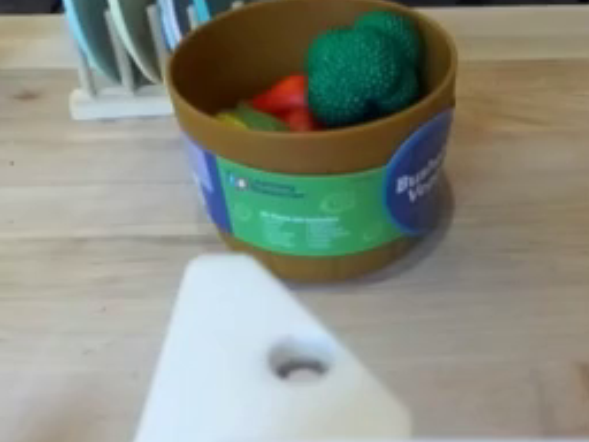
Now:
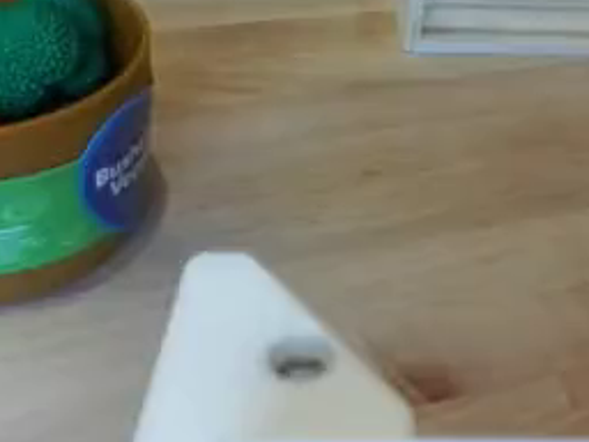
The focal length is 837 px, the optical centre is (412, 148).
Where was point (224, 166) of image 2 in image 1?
[508, 190]
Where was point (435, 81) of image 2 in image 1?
out of view
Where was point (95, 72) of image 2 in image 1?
[407, 92]
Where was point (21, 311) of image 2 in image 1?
[323, 292]
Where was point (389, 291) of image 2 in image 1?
out of view
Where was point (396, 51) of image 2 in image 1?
out of view
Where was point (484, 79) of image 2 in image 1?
out of view
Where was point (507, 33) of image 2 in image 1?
out of view
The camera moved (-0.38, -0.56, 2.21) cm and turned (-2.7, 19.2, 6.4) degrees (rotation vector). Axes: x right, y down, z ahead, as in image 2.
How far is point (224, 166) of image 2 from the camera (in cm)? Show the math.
In image 1: (508, 190)
Lens distortion: small
Without the rotation = (508, 190) rotated by (2.7, -19.2, -6.4) degrees = (227, 155)
Disparity in y = 155 - 166 = -11 px
Pixels from centre = 155 - 148 = 7 px
Depth = (focal length * move down - pixels from centre * move ahead) / disparity = (837 * (-0.56) - 7 * 2.21) / (-11) = (-468.72 - 15.47) / (-11) = -484.19 / (-11) = 44.0 cm
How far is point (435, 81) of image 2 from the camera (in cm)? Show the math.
In image 1: out of view, so can't triangulate
Estimated depth: about 53.1 cm
